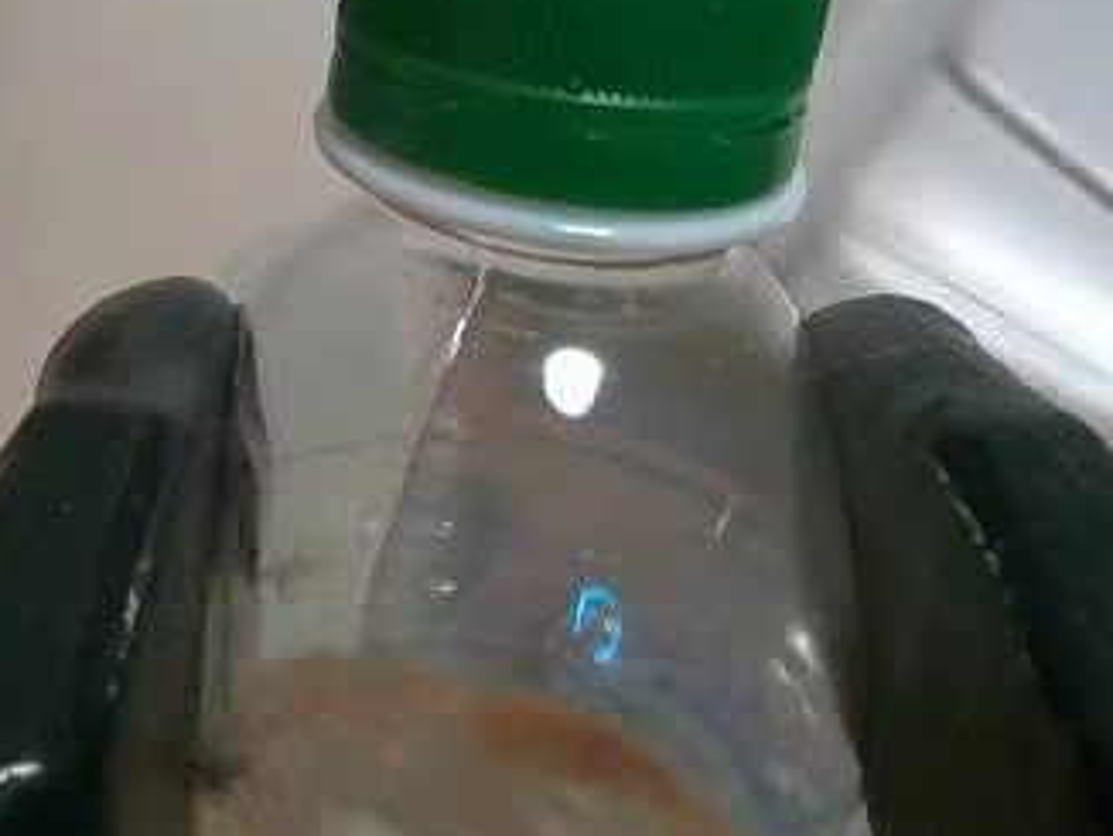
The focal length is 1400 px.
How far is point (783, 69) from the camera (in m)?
0.078
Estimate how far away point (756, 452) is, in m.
0.088
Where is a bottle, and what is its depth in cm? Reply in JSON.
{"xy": [534, 793], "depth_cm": 9.3}
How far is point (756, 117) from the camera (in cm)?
7.8
